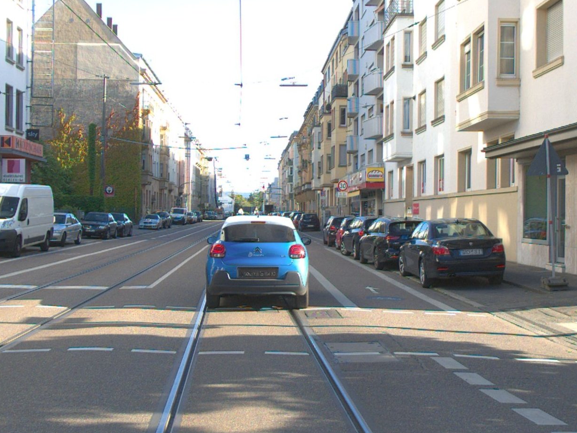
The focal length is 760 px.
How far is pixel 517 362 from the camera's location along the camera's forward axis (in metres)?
8.27

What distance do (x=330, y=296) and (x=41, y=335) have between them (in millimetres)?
6303

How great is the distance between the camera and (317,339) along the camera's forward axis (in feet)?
30.9

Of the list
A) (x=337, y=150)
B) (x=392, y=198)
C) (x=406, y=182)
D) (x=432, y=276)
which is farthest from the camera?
(x=337, y=150)

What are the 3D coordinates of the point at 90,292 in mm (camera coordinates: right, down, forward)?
(-3831, 1408, 14735)

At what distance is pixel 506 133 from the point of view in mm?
23813

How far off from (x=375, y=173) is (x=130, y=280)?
97.5 ft

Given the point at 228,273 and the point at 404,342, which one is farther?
the point at 228,273

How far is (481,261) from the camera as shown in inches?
649

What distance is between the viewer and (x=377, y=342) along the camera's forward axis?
362 inches

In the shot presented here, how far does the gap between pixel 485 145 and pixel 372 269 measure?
273 inches

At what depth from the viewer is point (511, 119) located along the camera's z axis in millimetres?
23034

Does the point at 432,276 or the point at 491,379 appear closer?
the point at 491,379

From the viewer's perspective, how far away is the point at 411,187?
39175 mm

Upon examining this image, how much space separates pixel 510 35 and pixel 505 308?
39.8 ft

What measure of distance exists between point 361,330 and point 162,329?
264cm

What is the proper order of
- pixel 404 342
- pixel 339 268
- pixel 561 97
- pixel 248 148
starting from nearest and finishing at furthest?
pixel 404 342 < pixel 561 97 < pixel 339 268 < pixel 248 148

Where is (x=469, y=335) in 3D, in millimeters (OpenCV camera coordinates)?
(2390, 1493, 10043)

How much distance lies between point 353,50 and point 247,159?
12.3m

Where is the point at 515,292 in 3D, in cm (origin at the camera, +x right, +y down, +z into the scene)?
(460, 147, 1542)

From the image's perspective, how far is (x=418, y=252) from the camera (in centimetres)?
1678

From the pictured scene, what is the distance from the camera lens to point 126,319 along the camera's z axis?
10900mm

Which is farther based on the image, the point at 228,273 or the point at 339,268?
the point at 339,268
